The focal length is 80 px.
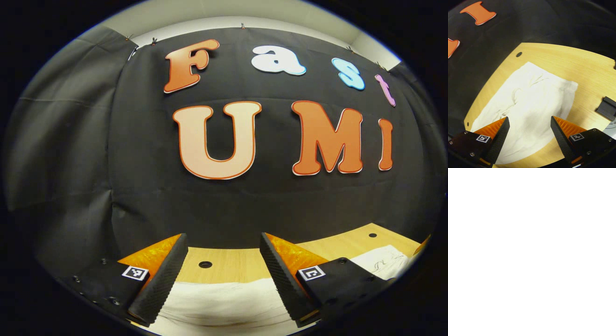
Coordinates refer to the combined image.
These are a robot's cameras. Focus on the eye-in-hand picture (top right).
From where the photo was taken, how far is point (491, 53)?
0.516 metres

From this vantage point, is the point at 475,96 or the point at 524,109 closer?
the point at 524,109

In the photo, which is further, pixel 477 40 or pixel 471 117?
pixel 471 117

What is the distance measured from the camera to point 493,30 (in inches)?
16.03

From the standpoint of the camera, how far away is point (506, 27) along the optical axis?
1.468ft

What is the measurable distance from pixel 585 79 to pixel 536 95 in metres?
0.191

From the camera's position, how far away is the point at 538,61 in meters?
0.411

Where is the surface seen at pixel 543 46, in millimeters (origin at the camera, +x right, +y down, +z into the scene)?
(79, -266, 461)

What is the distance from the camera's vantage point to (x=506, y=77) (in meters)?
0.482

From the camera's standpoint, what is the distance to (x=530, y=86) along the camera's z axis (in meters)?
0.334

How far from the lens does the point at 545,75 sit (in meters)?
0.327

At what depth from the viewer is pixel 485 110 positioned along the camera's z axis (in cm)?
42.8

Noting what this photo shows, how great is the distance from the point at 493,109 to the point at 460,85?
38.7 cm

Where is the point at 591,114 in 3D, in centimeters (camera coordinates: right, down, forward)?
(17.3, 10.1, 17.2)

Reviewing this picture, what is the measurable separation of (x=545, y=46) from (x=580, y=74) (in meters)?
0.312

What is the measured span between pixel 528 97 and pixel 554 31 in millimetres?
738

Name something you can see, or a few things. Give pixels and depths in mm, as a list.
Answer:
- light wooden table [593,71]: 229 mm

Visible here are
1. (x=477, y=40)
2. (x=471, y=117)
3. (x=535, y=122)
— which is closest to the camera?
(x=535, y=122)
